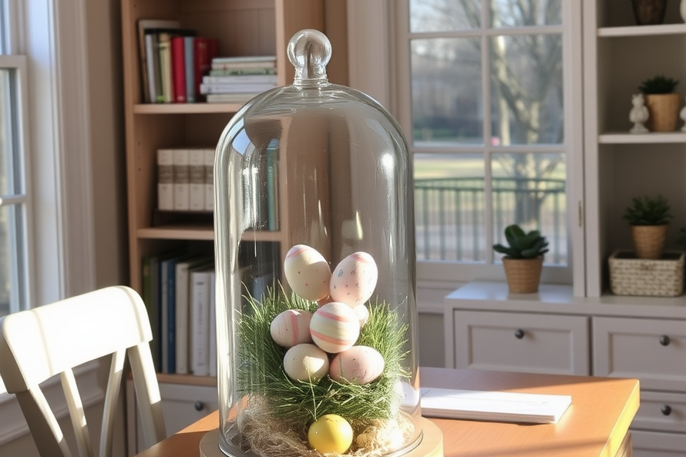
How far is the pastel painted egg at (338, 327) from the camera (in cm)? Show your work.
Edge pixels: (334, 301), (334, 353)
Real size: about 7.0 cm
Apparent size = 353 - 301 = 52 px
Focal length: about 1070 px
Depth = focal length * real size / apparent size = 1070 * 7.0 / 52 = 144.0 cm
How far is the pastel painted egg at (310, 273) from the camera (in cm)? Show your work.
Edge pixels: (307, 245), (307, 300)
Real size: about 7.6 cm
Apparent size = 300 - 245 = 55 px
Depth = focal length * real size / apparent size = 1070 * 7.6 / 55 = 147.9 cm
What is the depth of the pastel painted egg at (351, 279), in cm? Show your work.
Edge pixels: (353, 252), (353, 307)
Real size: about 7.6 cm
Apparent size = 307 - 252 = 55 px
Depth = focal length * real size / apparent size = 1070 * 7.6 / 55 = 147.9 cm
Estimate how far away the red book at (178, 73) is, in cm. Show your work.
Edge pixels: (177, 36), (179, 103)
Real size: about 21.6 cm
Apparent size = sqrt((179 - 177)^2 + (103 - 36)^2) = 67 px
Depth = focal length * real size / apparent size = 1070 * 21.6 / 67 = 345.0 cm
